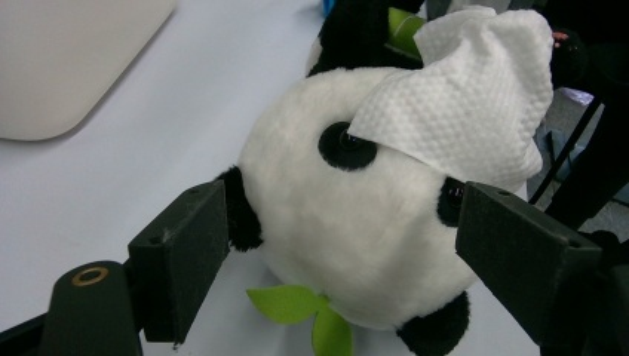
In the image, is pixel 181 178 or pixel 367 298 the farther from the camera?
pixel 181 178

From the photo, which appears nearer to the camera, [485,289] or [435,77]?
[435,77]

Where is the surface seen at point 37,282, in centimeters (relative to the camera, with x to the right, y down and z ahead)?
(-15.2, 5.7, 17.6)

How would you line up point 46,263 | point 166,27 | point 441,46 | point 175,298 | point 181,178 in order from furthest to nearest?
point 166,27
point 181,178
point 46,263
point 441,46
point 175,298

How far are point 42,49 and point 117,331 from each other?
0.224 metres

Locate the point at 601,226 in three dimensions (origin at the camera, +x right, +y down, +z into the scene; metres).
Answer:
(1.004, 0.168, 1.118)

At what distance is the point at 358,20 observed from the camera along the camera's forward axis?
0.572ft

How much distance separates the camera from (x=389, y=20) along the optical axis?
177 millimetres

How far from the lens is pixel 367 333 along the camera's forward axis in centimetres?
18.0

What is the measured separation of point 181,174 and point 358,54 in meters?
0.146

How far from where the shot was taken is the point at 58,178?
0.710 ft

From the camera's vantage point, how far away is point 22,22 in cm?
18.0

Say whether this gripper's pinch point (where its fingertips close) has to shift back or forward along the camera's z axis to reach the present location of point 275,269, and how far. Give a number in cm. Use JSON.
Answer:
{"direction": "forward", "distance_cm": 3.6}

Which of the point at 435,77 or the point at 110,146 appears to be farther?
the point at 110,146

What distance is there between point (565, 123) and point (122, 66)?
1771 mm

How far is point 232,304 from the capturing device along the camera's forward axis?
0.593 ft

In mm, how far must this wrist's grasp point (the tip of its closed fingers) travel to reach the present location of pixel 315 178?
21

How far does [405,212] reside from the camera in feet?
0.399

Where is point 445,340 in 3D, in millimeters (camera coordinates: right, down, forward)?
(59, 73, 143)

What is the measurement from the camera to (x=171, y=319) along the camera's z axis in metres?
0.066

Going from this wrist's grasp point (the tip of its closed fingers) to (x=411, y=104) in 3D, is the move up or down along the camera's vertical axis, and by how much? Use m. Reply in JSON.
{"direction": "up", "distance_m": 0.036}

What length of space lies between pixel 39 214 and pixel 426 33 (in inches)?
9.71

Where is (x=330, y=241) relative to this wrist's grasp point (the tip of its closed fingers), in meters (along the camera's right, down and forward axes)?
(-0.003, 0.017, 0.014)

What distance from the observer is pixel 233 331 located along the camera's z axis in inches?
6.80

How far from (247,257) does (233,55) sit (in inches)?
8.57

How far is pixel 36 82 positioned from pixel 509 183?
268mm

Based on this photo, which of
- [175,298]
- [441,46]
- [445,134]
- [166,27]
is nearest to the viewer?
[175,298]
